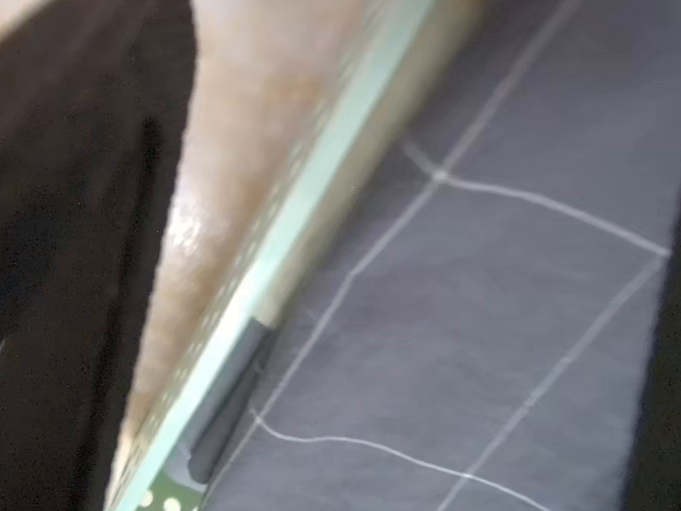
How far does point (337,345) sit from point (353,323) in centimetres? roughly 1.1 cm
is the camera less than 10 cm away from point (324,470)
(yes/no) no
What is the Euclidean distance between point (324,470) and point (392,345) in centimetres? roughly 5.9 cm
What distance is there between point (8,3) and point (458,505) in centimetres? roughly 24.9 cm
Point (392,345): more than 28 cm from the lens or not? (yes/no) no
